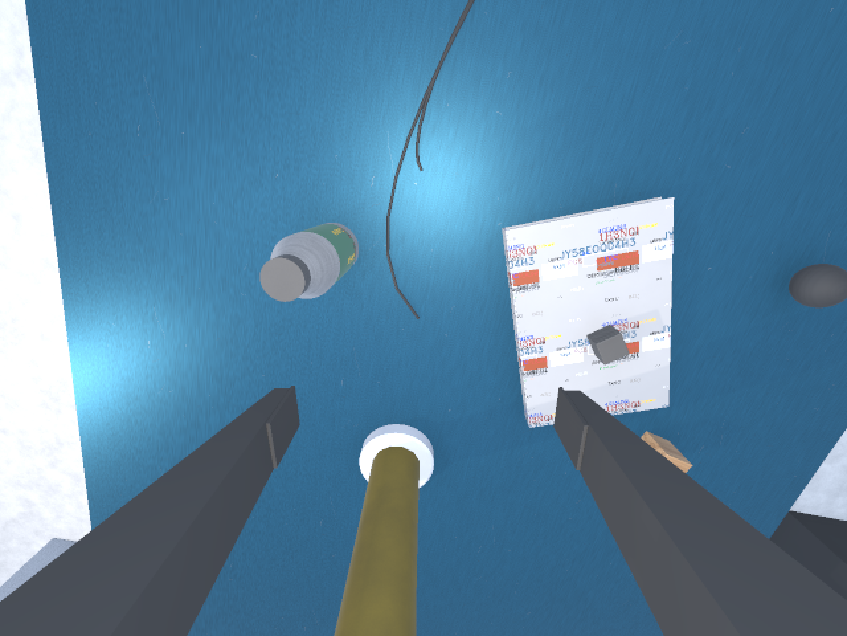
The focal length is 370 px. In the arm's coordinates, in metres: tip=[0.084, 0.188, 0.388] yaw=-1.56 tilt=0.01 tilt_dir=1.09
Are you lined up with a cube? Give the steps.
Cube: pixel (608, 345)
Going straight down, the gripper lands at: (429, 247)
Offset right in the image ≈ 0.173 m
Offset up in the image ≈ -0.087 m
Image right, in the arm's axes = (cos(yaw), sin(yaw)) = (cos(-1.56), sin(-1.56)) = (0.011, -1.000)
Image up, in the arm's axes = (-sin(yaw), cos(yaw)) = (1.000, 0.011)
Move = offset right × image right + offset up × image up = 0.173 × (0.011, -1.000) + (-0.087) × (1.000, 0.011) = (-0.085, -0.174) m
Target = tip + move = (0.084, 0.188) + (-0.085, -0.174) = (-0.001, 0.014) m
Length of the move = √((-0.085)² + (-0.174)²) = 0.194 m
Lined up (within 0.02 m)? 0.194 ≥ 0.02, so no
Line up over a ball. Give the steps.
Ball: pixel (819, 285)
Going straight down, the gripper lands at: (429, 247)
Offset right in the image ≈ 0.365 m
Offset up in the image ≈ -0.029 m
Image right, in the arm's axes = (cos(yaw), sin(yaw)) = (cos(-1.56), sin(-1.56)) = (0.011, -1.000)
Image up, in the arm's axes = (-sin(yaw), cos(yaw)) = (1.000, 0.011)
Move = offset right × image right + offset up × image up = 0.365 × (0.011, -1.000) + (-0.029) × (1.000, 0.011) = (-0.025, -0.365) m
Target = tip + move = (0.084, 0.188) + (-0.025, -0.365) = (0.059, -0.177) m
Length of the move = √((-0.025)² + (-0.365)²) = 0.366 m
Lined up already (within 0.02 m)? 0.366 ≥ 0.02, so no
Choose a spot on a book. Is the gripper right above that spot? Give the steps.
Book: pixel (589, 296)
Going straight down, the gripper lands at: (429, 247)
Offset right in the image ≈ 0.160 m
Offset up in the image ≈ -0.046 m
Image right, in the arm's axes = (cos(yaw), sin(yaw)) = (cos(-1.56), sin(-1.56)) = (0.011, -1.000)
Image up, in the arm's axes = (-sin(yaw), cos(yaw)) = (1.000, 0.011)
Move = offset right × image right + offset up × image up = 0.160 × (0.011, -1.000) + (-0.046) × (1.000, 0.011) = (-0.044, -0.161) m
Target = tip + move = (0.084, 0.188) + (-0.044, -0.161) = (0.040, 0.027) m
Length of the move = √((-0.044)² + (-0.161)²) = 0.167 m
Lined up (within 0.02 m)? 0.167 ≥ 0.02, so no
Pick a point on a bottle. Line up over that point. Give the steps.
Bottle: pixel (309, 263)
Going straight down, the gripper lands at: (429, 247)
Offset right in the image ≈ -0.085 m
Offset up in the image ≈ 0.006 m (measured parallel to the ground, though from here the point appears below the landing spot)
Image right, in the arm's axes = (cos(yaw), sin(yaw)) = (cos(-1.56), sin(-1.56)) = (0.011, -1.000)
Image up, in the arm's axes = (-sin(yaw), cos(yaw)) = (1.000, 0.011)
Move = offset right × image right + offset up × image up = -0.085 × (0.011, -1.000) + 0.006 × (1.000, 0.011) = (0.005, 0.085) m
Target = tip + move = (0.084, 0.188) + (0.005, 0.085) = (0.089, 0.273) m
Length of the move = √(0.005² + 0.085²) = 0.085 m
Lined up already (within 0.02 m)? 0.085 ≥ 0.02, so no
